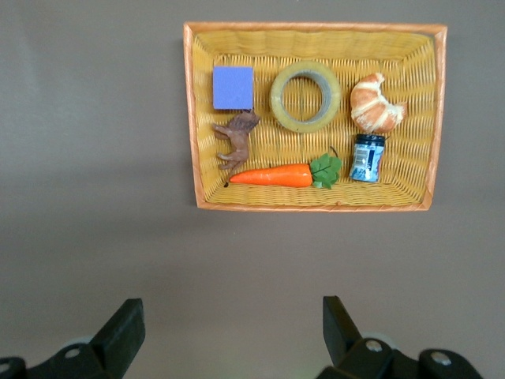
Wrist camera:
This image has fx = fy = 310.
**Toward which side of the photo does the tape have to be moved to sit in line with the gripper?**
Left

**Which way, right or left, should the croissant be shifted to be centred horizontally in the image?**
Left

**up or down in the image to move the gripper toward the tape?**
Up

